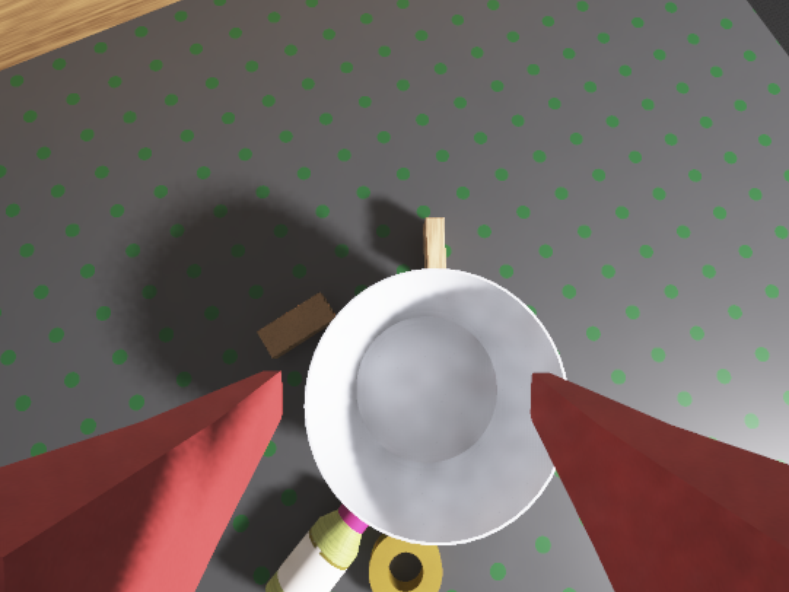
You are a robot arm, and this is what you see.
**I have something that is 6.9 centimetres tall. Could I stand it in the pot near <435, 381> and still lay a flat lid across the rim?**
Yep

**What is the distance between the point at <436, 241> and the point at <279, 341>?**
18.4 centimetres

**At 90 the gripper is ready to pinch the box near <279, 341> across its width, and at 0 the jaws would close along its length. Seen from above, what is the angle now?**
34°

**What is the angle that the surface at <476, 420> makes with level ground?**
0°

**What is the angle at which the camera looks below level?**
83°

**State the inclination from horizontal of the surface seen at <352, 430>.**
77°

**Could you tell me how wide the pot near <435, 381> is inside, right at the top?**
19.3 centimetres

